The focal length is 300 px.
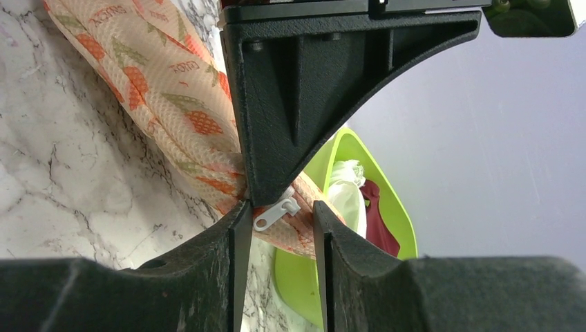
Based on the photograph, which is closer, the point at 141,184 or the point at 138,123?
the point at 138,123

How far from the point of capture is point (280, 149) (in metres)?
0.132

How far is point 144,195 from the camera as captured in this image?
252 millimetres

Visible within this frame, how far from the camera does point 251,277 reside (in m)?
0.330

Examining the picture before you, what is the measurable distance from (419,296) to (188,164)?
13.5 centimetres

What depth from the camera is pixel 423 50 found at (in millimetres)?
119

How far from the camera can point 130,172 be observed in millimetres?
246

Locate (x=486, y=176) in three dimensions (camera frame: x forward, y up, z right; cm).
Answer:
(55.6, -1.6, 35.9)

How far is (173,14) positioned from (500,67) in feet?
1.777

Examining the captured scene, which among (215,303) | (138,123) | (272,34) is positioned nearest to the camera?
(215,303)

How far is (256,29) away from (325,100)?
42 mm

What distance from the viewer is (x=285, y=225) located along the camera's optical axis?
15.2 cm

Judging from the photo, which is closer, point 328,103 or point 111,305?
point 111,305

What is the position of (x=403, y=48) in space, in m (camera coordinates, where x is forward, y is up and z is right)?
(0.120, 0.048, 0.044)

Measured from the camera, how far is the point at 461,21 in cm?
11.6

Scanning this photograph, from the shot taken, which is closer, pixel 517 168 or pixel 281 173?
pixel 281 173

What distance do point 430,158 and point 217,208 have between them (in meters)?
0.542

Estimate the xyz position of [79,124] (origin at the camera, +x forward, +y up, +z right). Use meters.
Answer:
(0.222, 0.033, -0.161)

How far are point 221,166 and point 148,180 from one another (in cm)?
14.7

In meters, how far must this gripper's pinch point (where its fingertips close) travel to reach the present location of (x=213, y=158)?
0.040

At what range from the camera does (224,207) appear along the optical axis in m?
0.152

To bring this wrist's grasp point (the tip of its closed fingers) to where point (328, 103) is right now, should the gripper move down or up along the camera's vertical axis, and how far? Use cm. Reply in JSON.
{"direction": "up", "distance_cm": 4.6}

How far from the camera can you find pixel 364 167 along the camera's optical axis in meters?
0.499

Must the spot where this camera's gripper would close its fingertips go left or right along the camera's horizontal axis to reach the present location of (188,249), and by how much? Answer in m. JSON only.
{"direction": "left", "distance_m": 0.023}

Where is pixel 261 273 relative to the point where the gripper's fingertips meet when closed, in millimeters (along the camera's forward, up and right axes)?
(195, -103, -32)

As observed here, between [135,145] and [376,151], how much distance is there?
1.657 feet

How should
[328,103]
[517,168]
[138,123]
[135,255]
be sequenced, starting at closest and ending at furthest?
[328,103] < [138,123] < [135,255] < [517,168]
